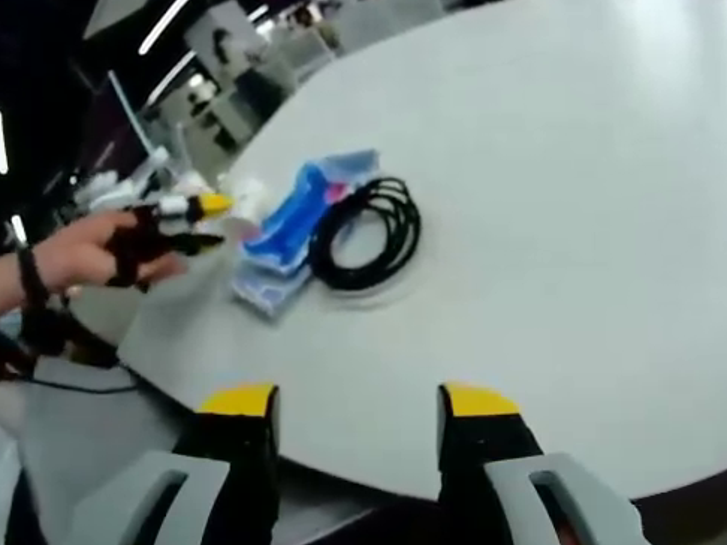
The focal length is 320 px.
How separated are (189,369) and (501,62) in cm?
62.4

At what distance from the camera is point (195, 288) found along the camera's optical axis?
0.419m

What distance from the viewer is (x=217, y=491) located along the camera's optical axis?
0.164ft

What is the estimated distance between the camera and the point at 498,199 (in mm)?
245

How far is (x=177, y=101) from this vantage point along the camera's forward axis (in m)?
3.471

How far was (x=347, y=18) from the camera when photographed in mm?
942

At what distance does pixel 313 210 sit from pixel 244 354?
166 mm

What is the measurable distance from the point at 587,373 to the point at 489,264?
4.16 inches

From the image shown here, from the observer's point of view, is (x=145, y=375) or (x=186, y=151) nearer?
(x=145, y=375)

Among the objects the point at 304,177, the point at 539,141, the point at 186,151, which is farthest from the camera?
the point at 186,151

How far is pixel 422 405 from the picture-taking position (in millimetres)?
180

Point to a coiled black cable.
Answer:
(364, 235)

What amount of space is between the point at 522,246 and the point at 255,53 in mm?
3776

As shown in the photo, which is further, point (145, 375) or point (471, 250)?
point (145, 375)

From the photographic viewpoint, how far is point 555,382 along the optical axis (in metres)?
0.146

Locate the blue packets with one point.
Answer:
(298, 231)

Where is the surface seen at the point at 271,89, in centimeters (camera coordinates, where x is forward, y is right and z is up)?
(310.2, -104.8, 209.9)

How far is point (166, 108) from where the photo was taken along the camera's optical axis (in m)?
3.525

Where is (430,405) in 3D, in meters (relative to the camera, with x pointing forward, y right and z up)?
(0.178, 0.041, -0.080)
